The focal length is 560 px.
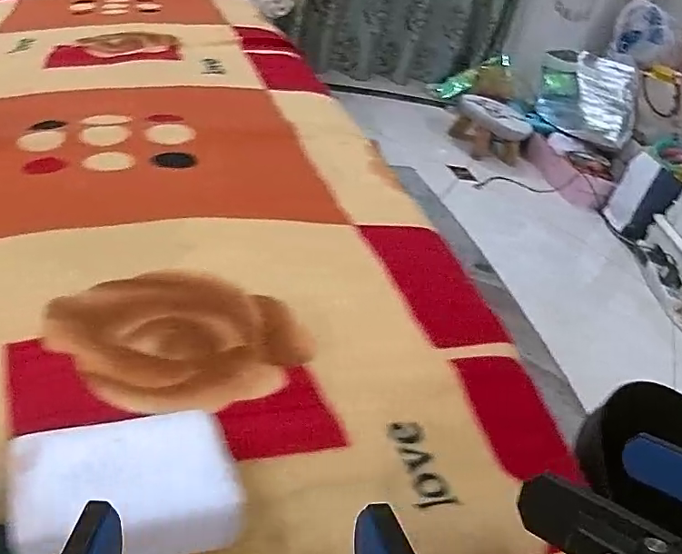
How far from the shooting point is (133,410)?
247 millimetres

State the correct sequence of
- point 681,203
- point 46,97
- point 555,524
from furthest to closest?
point 681,203 → point 46,97 → point 555,524

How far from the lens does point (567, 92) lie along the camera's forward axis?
195.9 cm

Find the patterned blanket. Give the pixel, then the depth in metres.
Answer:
(153, 227), 0.355 metres

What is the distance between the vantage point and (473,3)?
2213 mm

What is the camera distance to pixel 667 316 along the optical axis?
1530 millimetres

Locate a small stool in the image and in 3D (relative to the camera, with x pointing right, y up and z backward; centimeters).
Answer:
(495, 123), at (54.3, 54.2, -185.0)

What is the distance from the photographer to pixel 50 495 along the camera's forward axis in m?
0.170

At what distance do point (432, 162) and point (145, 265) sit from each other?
5.108 ft

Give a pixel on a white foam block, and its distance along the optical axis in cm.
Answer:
[125,490], 18.2 cm

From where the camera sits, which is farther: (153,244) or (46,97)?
(46,97)

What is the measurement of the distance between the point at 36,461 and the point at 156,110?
39.4 centimetres

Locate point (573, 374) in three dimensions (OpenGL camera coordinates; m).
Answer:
(0.524, -0.193, -1.164)

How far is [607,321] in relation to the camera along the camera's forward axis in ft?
4.547

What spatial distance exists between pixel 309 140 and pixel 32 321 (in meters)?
0.316

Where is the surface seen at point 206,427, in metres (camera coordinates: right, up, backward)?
(-0.054, -0.061, -0.217)

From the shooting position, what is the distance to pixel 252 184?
16.74 inches

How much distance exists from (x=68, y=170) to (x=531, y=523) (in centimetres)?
38.8

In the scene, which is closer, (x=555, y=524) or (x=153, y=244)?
(x=555, y=524)

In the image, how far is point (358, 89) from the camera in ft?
7.119
